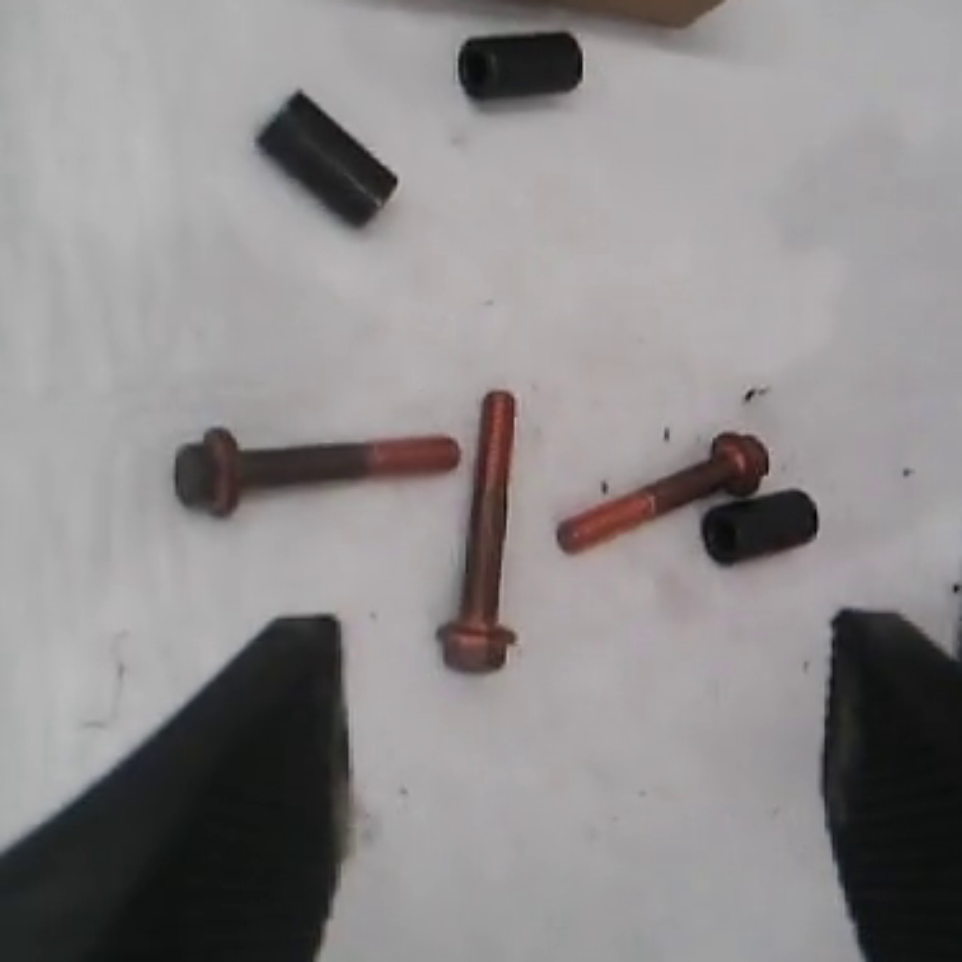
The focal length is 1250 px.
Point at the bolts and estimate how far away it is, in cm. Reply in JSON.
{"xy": [489, 528], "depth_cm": 32.7}
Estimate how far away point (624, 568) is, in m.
0.36
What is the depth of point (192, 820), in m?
0.08
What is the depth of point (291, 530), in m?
0.31
